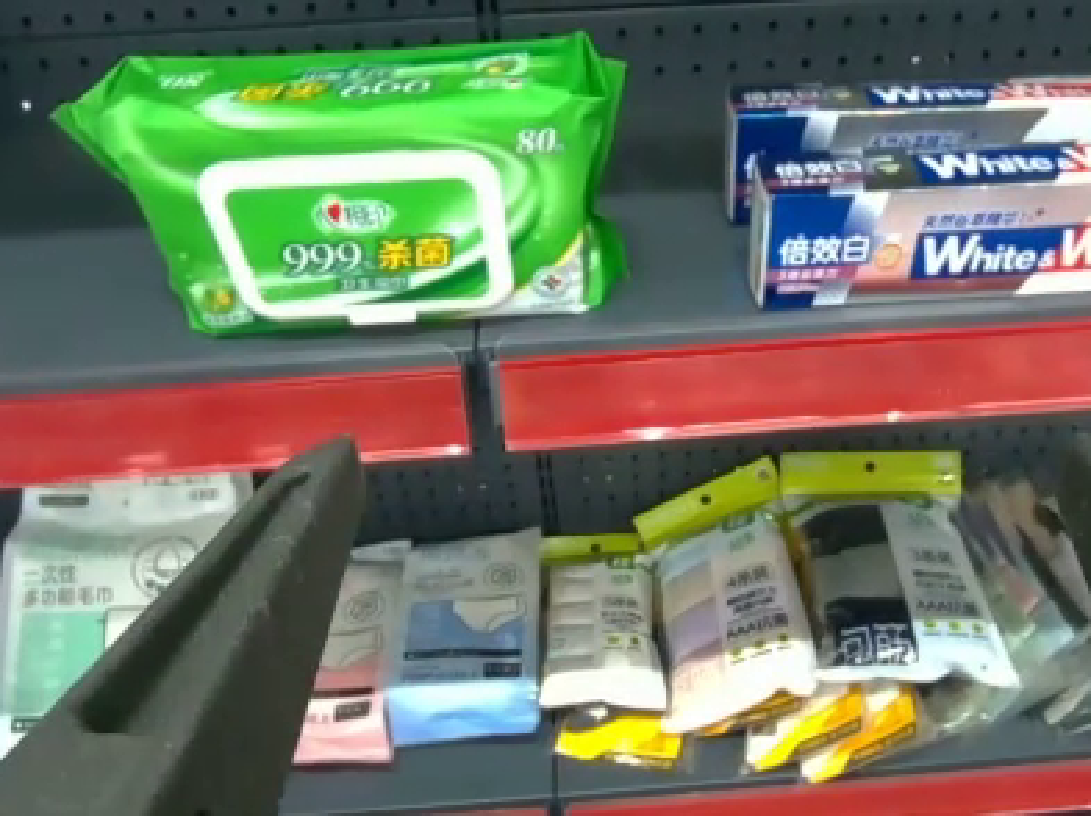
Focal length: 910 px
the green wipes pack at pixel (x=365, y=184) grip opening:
11 centimetres
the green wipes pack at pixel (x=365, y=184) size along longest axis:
18 centimetres
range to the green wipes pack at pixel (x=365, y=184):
35 centimetres
